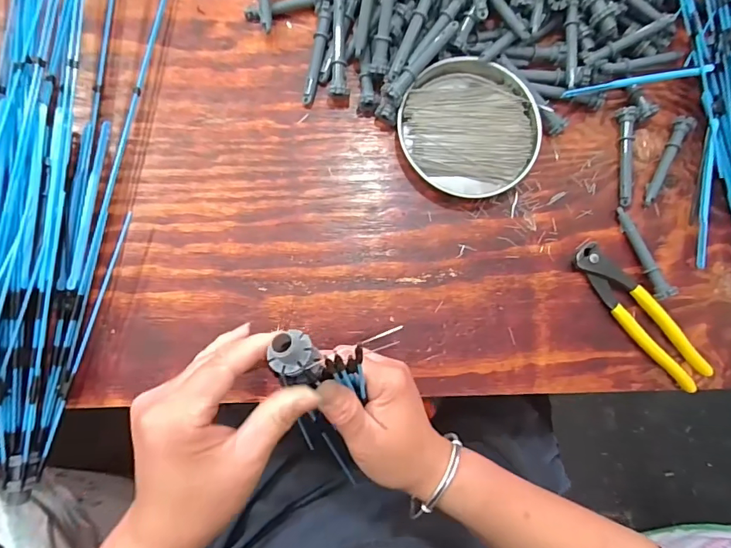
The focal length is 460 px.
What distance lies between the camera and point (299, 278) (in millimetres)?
416

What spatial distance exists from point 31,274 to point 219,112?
202 mm

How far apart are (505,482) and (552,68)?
1.267 ft

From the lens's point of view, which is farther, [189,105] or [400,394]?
[189,105]

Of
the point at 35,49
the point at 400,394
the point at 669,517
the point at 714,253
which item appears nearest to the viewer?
the point at 400,394

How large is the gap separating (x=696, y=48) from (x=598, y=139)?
4.80 inches

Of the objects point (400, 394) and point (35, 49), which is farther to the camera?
point (35, 49)

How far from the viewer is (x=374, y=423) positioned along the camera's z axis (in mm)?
281

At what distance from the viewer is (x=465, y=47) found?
0.43 metres

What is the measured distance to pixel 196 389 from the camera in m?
0.23

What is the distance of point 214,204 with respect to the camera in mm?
421

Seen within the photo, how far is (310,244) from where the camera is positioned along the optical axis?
42.0 centimetres

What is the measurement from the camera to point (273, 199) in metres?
0.42

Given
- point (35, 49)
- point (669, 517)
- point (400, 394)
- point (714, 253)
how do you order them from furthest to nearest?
1. point (669, 517)
2. point (714, 253)
3. point (35, 49)
4. point (400, 394)

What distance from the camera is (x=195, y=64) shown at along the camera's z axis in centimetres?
43.8

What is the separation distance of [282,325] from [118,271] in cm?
14.5

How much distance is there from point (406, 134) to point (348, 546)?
1.241 ft

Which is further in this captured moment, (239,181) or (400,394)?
(239,181)

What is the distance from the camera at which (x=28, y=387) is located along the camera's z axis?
363mm

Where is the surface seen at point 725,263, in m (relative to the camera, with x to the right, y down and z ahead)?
(0.362, -0.011, 0.434)

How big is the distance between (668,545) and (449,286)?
99.7 centimetres

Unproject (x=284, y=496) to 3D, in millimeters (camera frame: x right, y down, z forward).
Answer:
(-86, 242, 508)

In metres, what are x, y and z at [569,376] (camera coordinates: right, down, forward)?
(0.191, 0.096, 0.413)
